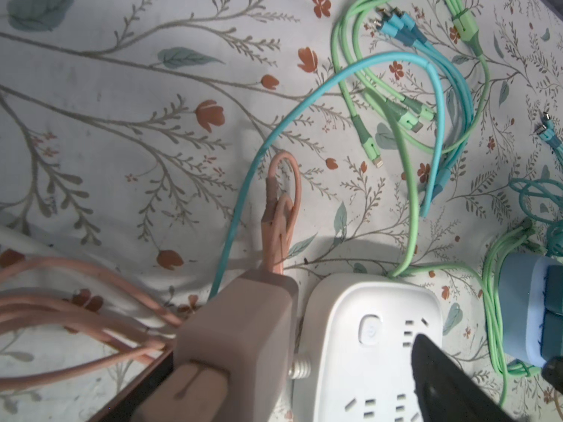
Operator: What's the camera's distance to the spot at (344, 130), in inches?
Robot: around 6.8 in
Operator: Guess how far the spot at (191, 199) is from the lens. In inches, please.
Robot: around 5.4 in
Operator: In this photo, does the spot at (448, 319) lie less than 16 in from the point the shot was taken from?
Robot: yes
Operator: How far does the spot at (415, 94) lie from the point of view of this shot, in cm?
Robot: around 19.9 cm
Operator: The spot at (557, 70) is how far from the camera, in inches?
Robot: around 11.7 in
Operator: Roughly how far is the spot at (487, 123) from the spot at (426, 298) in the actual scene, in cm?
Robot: around 19.5 cm
